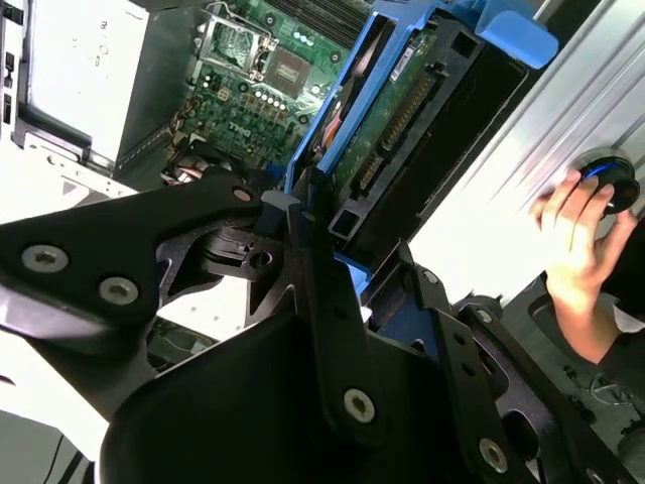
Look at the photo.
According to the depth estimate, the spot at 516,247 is 54.1 cm from the camera.
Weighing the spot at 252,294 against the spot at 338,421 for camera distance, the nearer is the spot at 338,421.
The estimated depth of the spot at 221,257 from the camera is 10.8 cm.
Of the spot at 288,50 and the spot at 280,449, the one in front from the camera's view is the spot at 280,449.
